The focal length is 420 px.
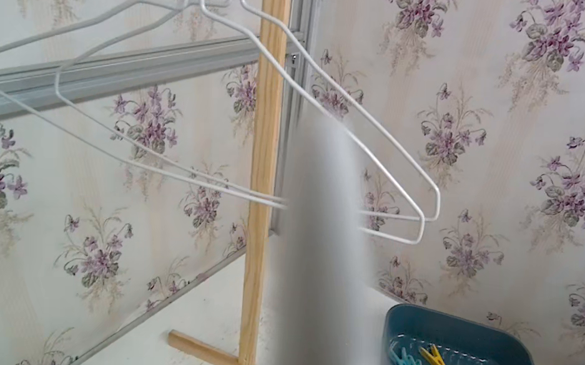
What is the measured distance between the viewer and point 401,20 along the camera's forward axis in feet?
2.448

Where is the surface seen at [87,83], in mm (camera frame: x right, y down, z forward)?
(-241, -105, 539)

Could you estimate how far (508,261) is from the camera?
2.410 ft

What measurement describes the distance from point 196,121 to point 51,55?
9.62 inches

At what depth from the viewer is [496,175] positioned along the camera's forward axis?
2.339 ft

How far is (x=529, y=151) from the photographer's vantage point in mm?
672

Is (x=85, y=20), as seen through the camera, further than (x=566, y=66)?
No

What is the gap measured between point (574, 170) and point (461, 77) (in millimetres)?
226

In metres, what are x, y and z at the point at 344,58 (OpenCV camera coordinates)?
(0.102, -0.212, 0.828)

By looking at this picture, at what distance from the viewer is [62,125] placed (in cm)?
54.6

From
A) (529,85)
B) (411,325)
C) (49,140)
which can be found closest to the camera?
(49,140)

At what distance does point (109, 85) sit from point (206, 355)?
0.383m

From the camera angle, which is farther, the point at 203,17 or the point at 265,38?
the point at 203,17

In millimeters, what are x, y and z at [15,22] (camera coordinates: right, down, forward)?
(-281, -149, 476)

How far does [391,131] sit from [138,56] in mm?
451

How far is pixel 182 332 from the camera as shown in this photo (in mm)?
685

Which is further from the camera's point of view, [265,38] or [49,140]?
[49,140]

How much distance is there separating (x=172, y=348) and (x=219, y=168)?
1.030ft

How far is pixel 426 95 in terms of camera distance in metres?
0.752

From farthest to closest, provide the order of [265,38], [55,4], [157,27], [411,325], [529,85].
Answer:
[411,325] → [529,85] → [157,27] → [55,4] → [265,38]

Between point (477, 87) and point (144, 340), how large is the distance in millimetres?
664

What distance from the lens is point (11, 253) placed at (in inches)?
20.79

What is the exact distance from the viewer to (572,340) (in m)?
0.698
